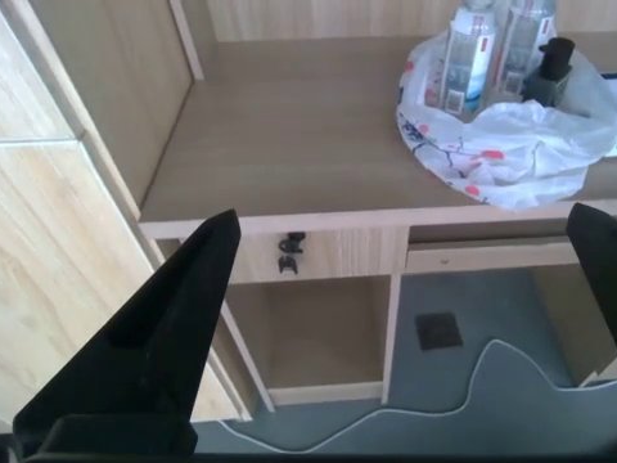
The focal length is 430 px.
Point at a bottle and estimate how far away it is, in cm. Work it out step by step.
Location: (472, 32)
Edge pixels: (445, 53), (490, 61)
Size in pixels = sqrt((490 - 445)^2 + (61 - 53)^2) = 46 px
True size ≈ 5.5 cm
Depth = focal length * true size / size in pixels = 430 * 5.5 / 46 = 51.4 cm
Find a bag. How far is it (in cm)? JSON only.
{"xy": [512, 158], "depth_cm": 48.3}
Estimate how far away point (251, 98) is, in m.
0.638
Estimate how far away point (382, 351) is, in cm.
89.0
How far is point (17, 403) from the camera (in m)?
0.785
